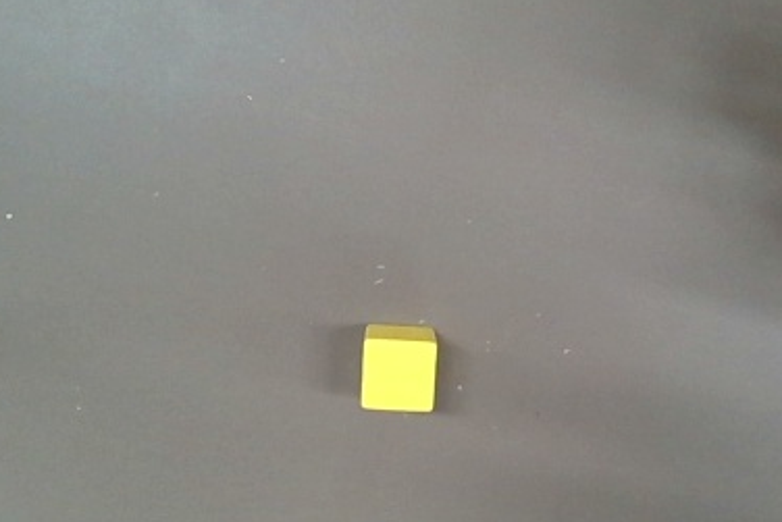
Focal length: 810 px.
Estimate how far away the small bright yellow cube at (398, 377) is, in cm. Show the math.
True span ~ 5.7 cm
Edge pixels: (396, 411), (401, 328)
Span in pixels = sqrt((401 - 396)**2 + (411 - 328)**2) = 83 px
Depth = focal length * true span / span in pixels = 810 * 5.7 / 83 = 55.6 cm
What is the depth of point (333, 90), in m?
0.564
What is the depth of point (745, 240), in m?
0.594
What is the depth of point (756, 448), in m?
0.620
